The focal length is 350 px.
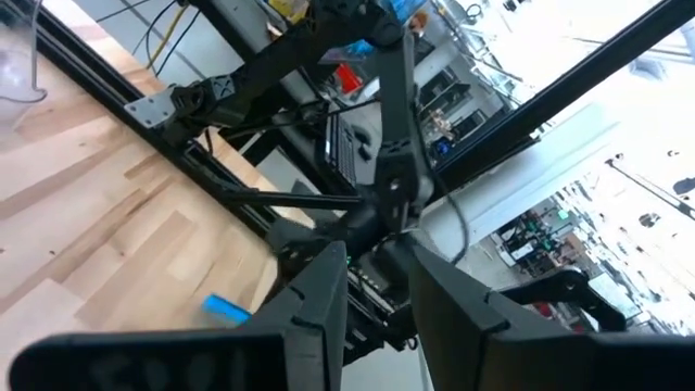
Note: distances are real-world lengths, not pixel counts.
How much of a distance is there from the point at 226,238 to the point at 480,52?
193.28 inches

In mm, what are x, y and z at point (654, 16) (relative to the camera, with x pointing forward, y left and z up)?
(457, -399, 240)

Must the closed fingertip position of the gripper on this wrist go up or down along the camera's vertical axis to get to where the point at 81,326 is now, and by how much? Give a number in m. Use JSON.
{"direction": "down", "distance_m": 0.110}

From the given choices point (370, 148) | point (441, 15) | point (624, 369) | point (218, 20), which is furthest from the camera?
point (441, 15)

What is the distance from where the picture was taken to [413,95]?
43.0 cm

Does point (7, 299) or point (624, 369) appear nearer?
point (624, 369)

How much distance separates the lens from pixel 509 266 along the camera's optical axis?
16.836ft

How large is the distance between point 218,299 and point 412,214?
0.30 meters

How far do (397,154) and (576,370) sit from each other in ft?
1.25

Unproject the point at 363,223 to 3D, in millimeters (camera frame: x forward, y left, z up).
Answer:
(429, -15, -29)

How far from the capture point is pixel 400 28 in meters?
0.43

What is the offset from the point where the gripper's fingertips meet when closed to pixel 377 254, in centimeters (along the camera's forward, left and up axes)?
(31.2, -2.2, -4.7)

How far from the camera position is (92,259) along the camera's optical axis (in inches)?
15.85

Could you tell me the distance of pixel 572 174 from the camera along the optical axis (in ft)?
12.31

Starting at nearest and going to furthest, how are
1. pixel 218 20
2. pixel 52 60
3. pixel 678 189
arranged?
pixel 52 60
pixel 218 20
pixel 678 189

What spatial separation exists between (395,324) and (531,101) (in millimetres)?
531

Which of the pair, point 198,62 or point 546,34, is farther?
point 546,34

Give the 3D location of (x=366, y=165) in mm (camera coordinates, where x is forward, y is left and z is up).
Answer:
(1198, -54, 114)

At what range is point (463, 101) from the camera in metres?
4.73

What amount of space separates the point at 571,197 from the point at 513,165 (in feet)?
3.87

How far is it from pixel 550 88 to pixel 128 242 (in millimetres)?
623

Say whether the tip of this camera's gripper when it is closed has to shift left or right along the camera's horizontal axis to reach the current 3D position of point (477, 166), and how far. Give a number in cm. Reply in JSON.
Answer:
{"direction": "right", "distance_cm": 19.5}

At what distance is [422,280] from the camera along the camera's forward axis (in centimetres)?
9.0

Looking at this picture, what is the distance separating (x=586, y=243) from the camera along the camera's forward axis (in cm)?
448.3

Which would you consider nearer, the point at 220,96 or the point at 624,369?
the point at 624,369

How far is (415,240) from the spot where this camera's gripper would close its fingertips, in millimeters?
314

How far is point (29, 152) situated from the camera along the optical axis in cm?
42.0
